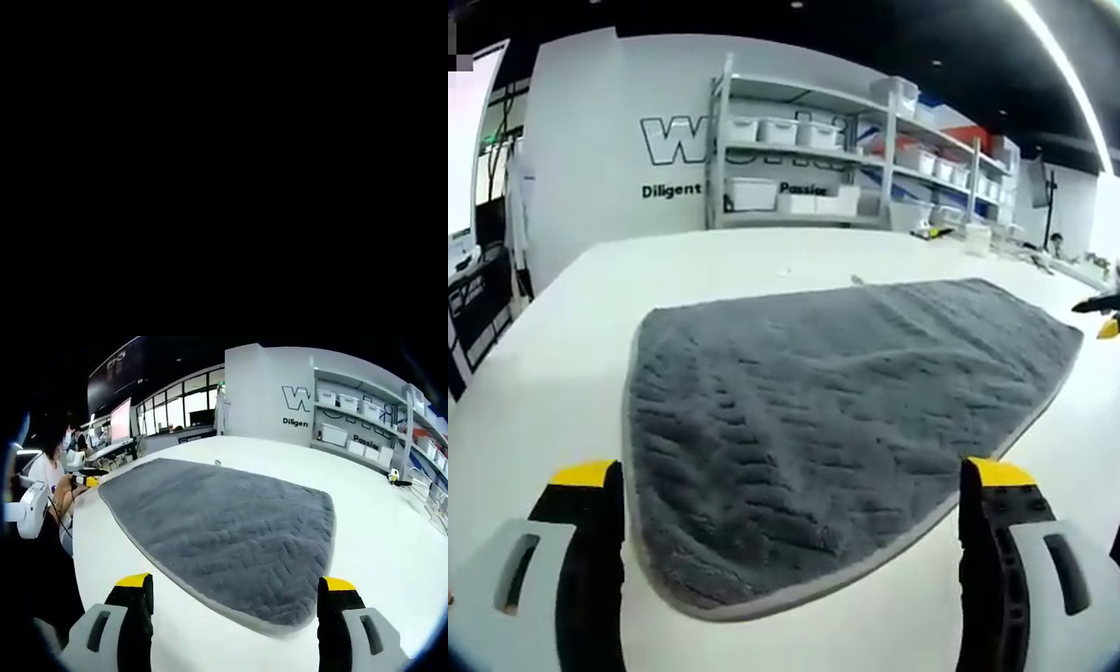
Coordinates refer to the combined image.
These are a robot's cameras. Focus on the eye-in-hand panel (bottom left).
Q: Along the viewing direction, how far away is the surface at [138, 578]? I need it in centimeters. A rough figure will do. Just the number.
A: 8
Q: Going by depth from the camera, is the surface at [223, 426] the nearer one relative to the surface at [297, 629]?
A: No
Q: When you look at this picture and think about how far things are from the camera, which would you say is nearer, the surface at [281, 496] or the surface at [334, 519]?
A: surface at [334, 519]
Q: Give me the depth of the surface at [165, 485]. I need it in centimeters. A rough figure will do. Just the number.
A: 37
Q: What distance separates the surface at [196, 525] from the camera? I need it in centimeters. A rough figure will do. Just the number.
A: 23
